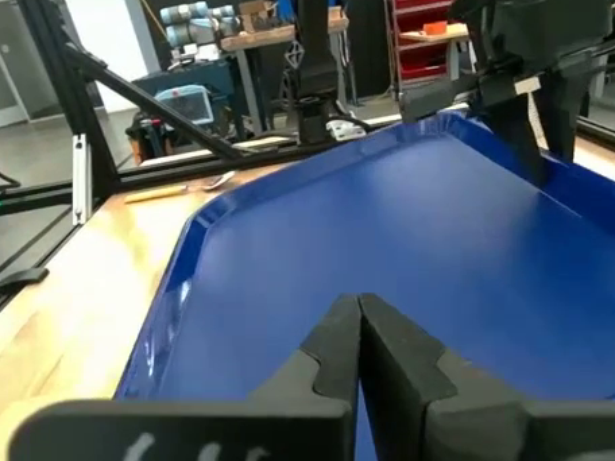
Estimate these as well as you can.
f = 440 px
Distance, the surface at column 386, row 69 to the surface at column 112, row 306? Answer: Just about 439.4 centimeters.
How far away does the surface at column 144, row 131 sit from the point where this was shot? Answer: I'd say 330.6 centimeters.
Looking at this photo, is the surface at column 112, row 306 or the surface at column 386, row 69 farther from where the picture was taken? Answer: Looks like the surface at column 386, row 69.
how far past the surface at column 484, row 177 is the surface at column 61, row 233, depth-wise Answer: The surface at column 61, row 233 is 29.2 centimeters farther back.
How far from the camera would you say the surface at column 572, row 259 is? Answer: 24.9 centimeters from the camera.
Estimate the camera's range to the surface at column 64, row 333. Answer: Maybe 40.0 centimeters.
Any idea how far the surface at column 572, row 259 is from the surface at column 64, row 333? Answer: About 41.4 centimeters, straight-line.
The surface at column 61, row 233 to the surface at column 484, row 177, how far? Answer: Roughly 58.3 centimeters.
